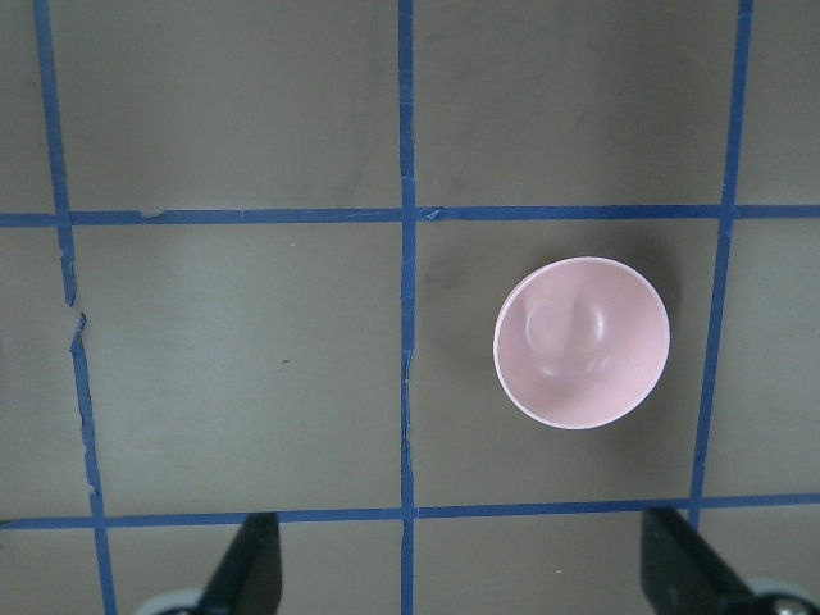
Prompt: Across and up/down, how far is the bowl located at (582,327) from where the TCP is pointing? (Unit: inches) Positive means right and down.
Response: +4.4, -0.6

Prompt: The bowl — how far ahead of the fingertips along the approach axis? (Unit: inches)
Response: 11.5

